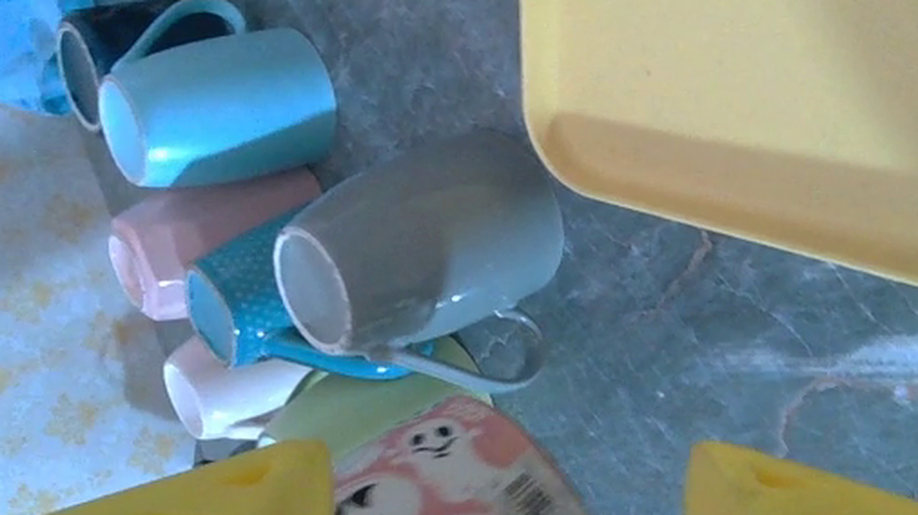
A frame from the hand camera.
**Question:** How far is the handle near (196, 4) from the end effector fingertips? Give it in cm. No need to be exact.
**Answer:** The handle near (196, 4) sits 41 cm from the gripper's fingertips.

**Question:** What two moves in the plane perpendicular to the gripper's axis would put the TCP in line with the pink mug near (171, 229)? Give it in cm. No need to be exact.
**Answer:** The sideways and vertical offset from the gripper's axis to the pink mug near (171, 229) is 18 cm left and 11 cm down.

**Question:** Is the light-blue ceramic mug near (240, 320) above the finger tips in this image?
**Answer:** Yes.

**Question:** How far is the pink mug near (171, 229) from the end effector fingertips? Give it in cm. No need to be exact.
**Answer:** The pink mug near (171, 229) sits 35 cm from the gripper's fingertips.

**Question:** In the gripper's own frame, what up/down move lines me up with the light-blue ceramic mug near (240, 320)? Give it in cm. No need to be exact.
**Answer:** In the end effector's frame, the vertical correction needed to align with the light-blue ceramic mug near (240, 320) is 12 cm down.

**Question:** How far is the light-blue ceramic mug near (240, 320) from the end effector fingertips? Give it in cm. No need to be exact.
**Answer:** The light-blue ceramic mug near (240, 320) sits 27 cm from the gripper's fingertips.

